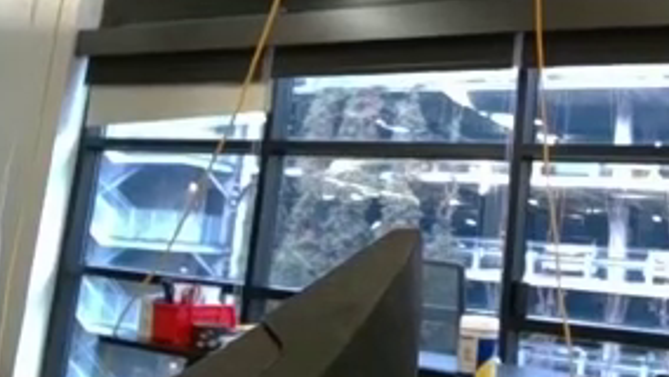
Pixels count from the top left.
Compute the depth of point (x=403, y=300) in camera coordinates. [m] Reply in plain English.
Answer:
It's roughly 0.09 m from the lens.
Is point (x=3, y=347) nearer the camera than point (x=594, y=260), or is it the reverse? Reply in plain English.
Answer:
Point (x=594, y=260), it seems.
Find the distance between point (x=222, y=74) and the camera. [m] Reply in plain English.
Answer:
About 4.53 m.
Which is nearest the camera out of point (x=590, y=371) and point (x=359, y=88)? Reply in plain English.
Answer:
Point (x=590, y=371) is nearer the lens.
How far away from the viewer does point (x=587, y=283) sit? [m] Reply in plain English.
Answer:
That's 3.25 m.
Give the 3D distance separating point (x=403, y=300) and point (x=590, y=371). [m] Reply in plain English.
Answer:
That's roughly 3.39 m.
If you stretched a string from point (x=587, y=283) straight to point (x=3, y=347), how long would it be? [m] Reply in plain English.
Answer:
3.39 m
